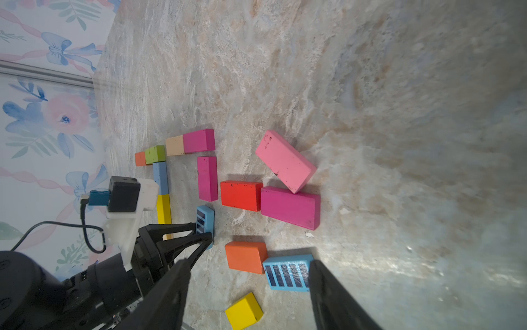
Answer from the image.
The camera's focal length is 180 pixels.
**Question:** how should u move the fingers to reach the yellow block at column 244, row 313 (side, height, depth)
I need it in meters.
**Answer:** You'd move 0.011 m to the left, 0.182 m down and 0.073 m forward.

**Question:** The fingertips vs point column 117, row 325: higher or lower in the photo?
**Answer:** The fingertips are higher in the photo.

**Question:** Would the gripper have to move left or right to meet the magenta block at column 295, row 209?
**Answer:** Hmm, right.

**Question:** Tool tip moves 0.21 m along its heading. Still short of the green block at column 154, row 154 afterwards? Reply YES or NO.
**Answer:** YES.

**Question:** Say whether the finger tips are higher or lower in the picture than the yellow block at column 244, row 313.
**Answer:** The finger tips are higher in the picture.

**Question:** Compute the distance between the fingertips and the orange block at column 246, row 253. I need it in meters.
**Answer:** Something like 0.145 m.

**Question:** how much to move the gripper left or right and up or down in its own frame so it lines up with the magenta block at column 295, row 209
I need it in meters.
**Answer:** Aligning the claw with the magenta block at column 295, row 209 in the gripper's frame takes 0.041 m to the right and 0.029 m down.

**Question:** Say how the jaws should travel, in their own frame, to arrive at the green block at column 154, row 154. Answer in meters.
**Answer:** Measured from the fingertips in the end effector's frame, the green block at column 154, row 154 lies 0.197 m to the left, 0.058 m down and 0.275 m forward.

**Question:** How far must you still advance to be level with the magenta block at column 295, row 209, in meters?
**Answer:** That'd be 0.082 m.

